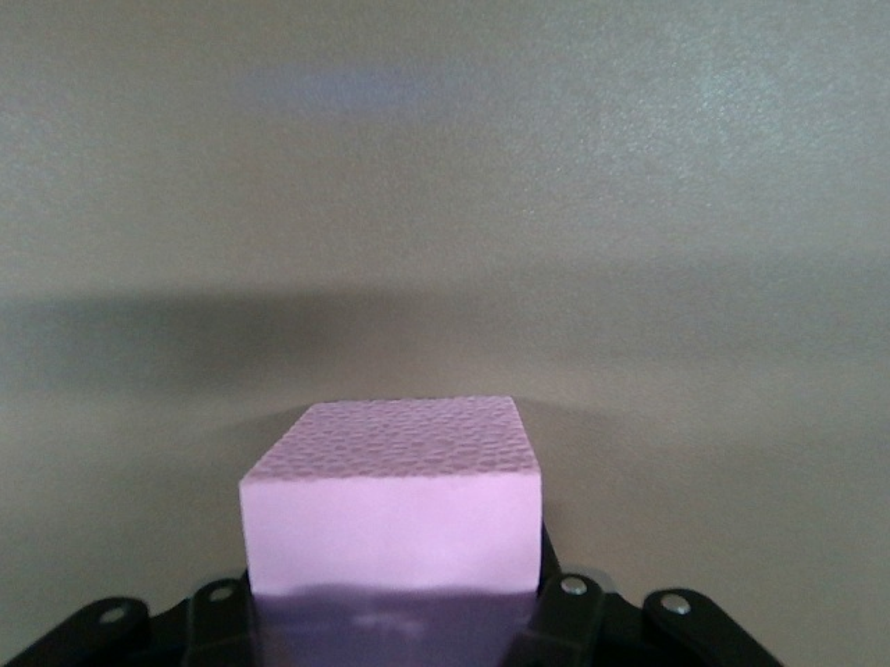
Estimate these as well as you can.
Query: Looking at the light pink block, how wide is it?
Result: 5.8 cm
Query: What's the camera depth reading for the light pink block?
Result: 10.4 cm
